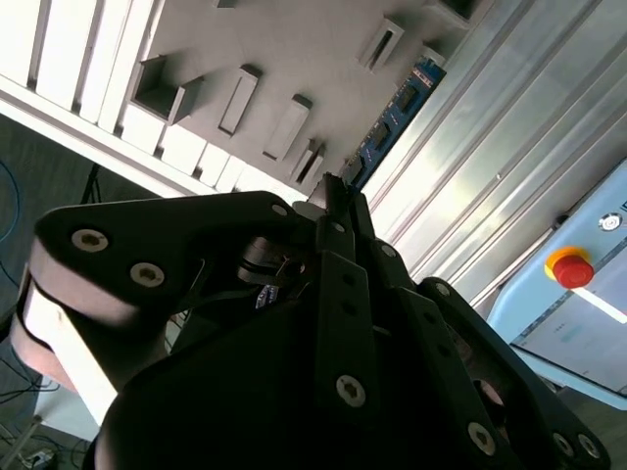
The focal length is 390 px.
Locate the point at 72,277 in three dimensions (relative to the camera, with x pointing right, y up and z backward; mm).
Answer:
(-43, -8, -69)

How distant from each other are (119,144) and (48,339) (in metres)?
0.324

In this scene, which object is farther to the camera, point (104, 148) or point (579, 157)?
point (104, 148)

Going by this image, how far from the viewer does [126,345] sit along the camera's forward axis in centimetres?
7.3

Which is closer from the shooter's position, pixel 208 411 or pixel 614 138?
pixel 208 411

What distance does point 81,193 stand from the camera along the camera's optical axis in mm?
1334

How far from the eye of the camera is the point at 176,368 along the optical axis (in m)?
0.064

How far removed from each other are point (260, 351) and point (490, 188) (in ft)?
1.088

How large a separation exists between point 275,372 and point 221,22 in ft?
0.971

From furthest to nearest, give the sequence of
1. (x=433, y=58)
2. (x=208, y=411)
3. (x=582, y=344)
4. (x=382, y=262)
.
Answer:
(x=582, y=344)
(x=433, y=58)
(x=382, y=262)
(x=208, y=411)

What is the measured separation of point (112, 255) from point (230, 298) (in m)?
0.040

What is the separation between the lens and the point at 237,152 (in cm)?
34.7

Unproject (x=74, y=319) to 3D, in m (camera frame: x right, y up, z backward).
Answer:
(-0.045, -0.017, -0.072)

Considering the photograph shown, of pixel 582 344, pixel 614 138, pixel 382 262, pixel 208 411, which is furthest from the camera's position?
pixel 582 344

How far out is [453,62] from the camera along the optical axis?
0.986 feet

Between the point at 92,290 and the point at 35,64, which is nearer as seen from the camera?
the point at 92,290

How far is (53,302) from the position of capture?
0.239 feet

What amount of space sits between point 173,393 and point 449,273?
37.9 cm

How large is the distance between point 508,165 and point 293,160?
190 mm

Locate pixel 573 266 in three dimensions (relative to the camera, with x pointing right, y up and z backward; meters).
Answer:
(0.223, -0.030, -0.329)

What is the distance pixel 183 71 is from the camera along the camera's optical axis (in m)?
0.315

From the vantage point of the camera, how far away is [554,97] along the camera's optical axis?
0.308 metres

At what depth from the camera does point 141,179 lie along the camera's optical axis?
37.5 centimetres
